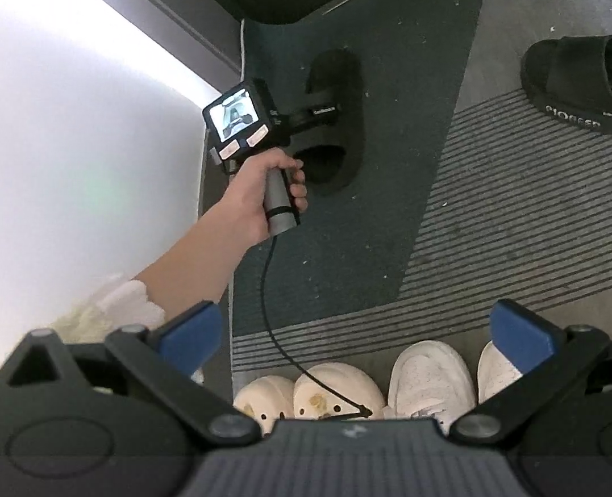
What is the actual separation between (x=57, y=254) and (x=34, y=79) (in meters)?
0.27

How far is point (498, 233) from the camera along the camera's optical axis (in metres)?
0.46

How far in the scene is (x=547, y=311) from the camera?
39.7 cm

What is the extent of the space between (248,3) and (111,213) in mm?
517

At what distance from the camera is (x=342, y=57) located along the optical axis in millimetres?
719

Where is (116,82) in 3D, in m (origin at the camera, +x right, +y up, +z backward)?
(-0.336, 0.277, -0.640)

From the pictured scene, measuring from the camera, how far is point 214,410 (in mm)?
69

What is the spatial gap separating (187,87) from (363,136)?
385 mm

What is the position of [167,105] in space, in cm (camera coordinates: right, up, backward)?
(-26.6, 26.0, -73.3)

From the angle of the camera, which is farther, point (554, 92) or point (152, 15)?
point (152, 15)

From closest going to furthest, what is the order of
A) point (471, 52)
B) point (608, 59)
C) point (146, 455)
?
point (146, 455), point (608, 59), point (471, 52)

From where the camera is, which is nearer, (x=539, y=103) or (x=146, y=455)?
(x=146, y=455)

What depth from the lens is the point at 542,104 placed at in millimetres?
453

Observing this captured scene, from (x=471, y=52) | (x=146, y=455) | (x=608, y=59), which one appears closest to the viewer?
(x=146, y=455)

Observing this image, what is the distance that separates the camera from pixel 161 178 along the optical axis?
673 millimetres

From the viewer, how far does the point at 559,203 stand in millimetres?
418

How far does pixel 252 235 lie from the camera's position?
45.2cm

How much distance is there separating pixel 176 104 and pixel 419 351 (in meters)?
0.63

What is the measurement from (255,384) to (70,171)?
0.39m

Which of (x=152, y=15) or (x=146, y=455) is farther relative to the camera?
(x=152, y=15)

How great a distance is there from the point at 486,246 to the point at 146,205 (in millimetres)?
493

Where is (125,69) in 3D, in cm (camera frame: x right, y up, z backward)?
(-33.5, 31.1, -66.6)

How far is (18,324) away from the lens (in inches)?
15.68
